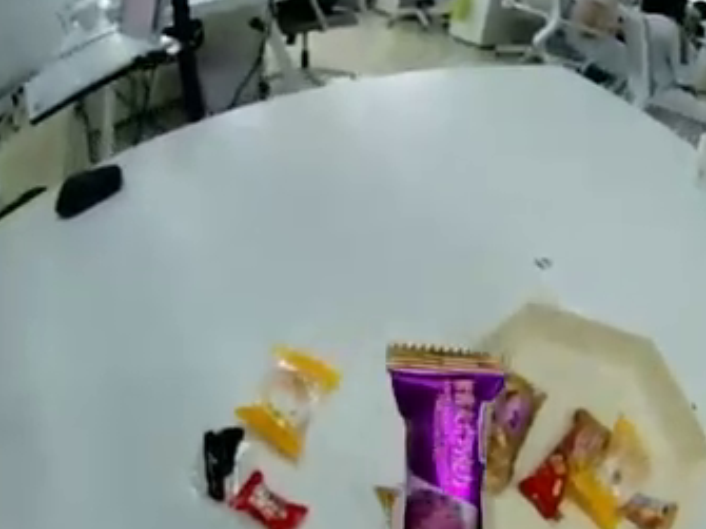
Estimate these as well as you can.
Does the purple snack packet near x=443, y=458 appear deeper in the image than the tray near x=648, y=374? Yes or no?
No

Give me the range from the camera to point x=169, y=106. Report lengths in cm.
Somewhere near 260.2 centimeters.

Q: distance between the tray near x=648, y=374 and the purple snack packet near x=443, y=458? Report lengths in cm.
26.9 centimeters or so.

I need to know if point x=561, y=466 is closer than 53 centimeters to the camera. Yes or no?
Yes

